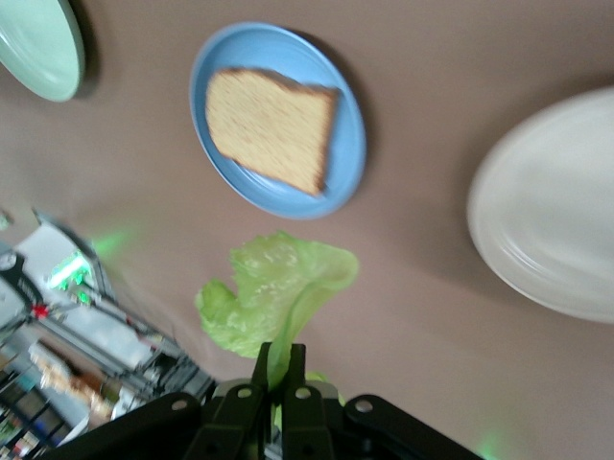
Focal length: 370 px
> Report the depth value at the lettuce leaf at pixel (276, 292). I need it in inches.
5.3
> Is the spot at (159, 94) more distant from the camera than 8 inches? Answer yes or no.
yes
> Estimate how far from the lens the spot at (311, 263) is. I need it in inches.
5.5
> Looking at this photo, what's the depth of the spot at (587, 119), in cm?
26.0
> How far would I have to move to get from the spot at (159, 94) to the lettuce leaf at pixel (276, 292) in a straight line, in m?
0.411
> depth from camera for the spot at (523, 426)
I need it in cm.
50.0
